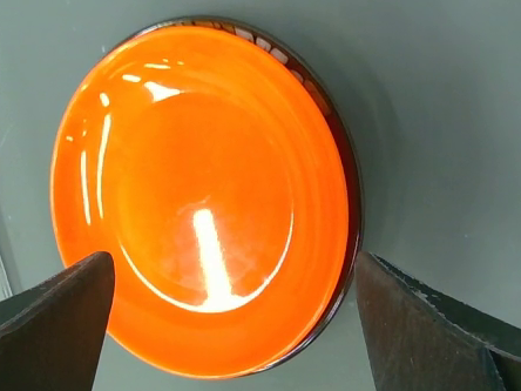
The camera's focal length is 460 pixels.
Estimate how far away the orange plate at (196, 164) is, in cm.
19.3
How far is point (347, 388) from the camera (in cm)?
19.9
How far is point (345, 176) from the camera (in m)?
0.160
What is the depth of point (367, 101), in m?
0.181
